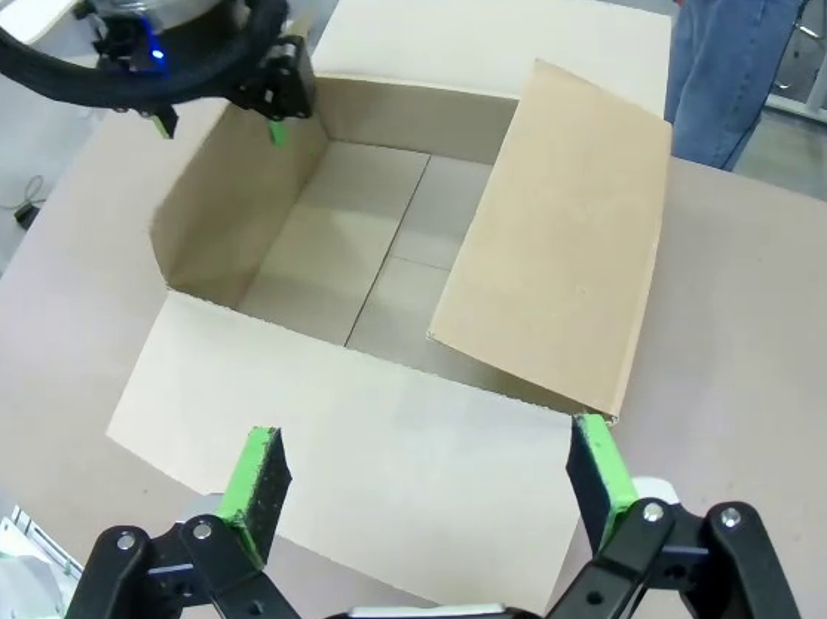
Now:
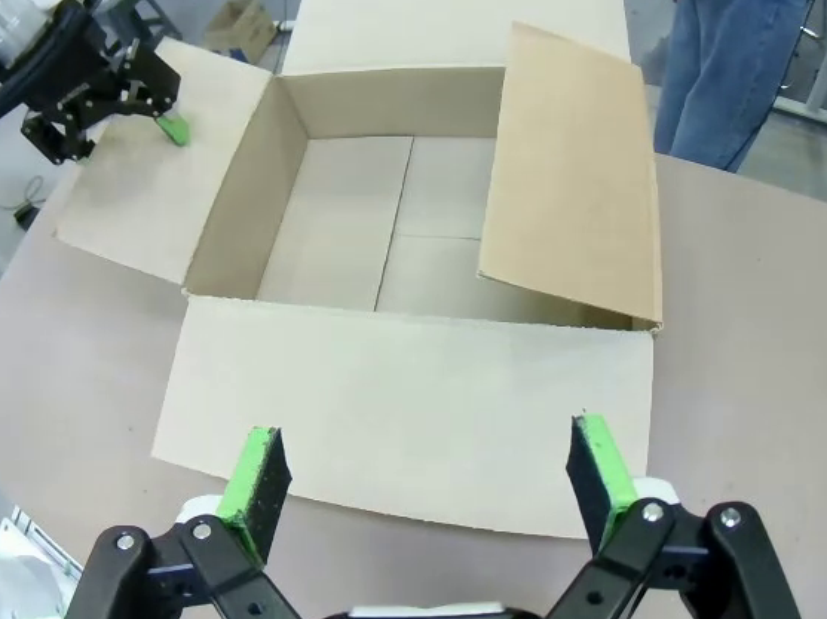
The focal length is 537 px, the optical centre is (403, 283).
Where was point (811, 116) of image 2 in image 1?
[811, 116]
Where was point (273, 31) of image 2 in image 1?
hidden
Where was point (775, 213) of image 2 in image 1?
[775, 213]
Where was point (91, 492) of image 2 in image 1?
[91, 491]
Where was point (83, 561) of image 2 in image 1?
[84, 561]
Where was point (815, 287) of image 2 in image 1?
[815, 287]
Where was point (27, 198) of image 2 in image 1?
[27, 197]
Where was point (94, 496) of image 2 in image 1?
[94, 496]
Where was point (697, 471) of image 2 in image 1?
[695, 471]
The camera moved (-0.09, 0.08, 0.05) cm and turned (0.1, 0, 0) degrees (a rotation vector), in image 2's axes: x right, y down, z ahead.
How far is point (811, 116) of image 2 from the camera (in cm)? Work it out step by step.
Same point in image 1: (811, 116)
Lens distortion: too large to triangulate
Depth ≈ 139.9 cm
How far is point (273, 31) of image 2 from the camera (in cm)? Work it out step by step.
Same point in image 1: hidden, so can't triangulate
Depth ≈ 207.4 cm
